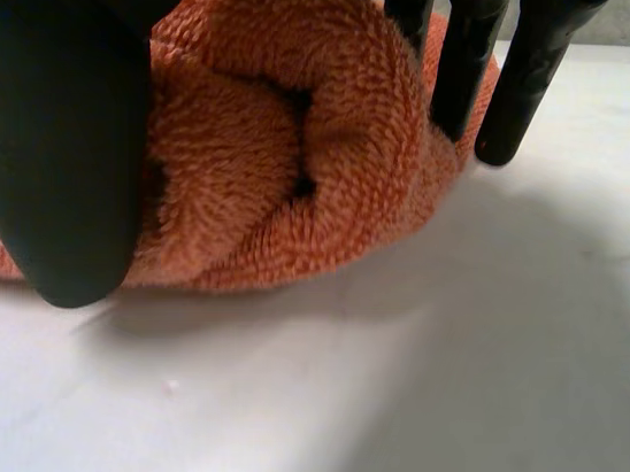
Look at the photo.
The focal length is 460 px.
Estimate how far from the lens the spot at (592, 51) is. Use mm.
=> 486
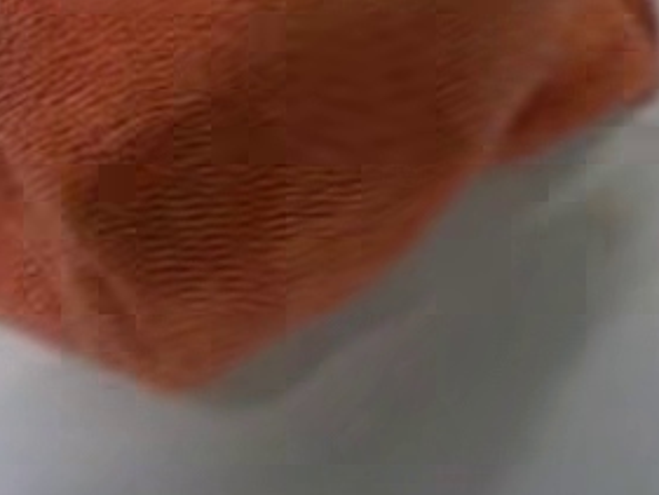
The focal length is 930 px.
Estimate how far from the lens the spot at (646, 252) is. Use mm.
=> 253
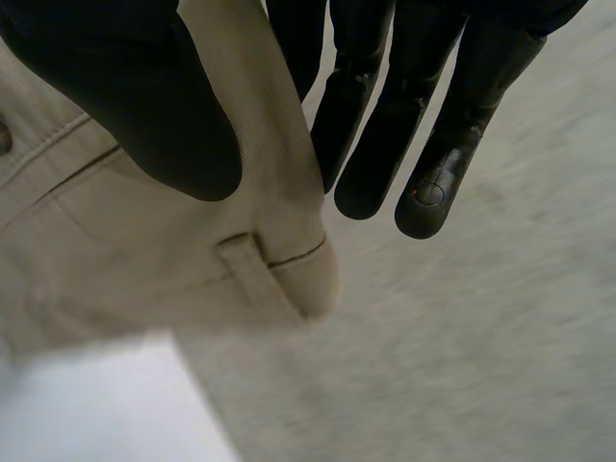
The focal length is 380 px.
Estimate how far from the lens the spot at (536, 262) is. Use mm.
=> 543
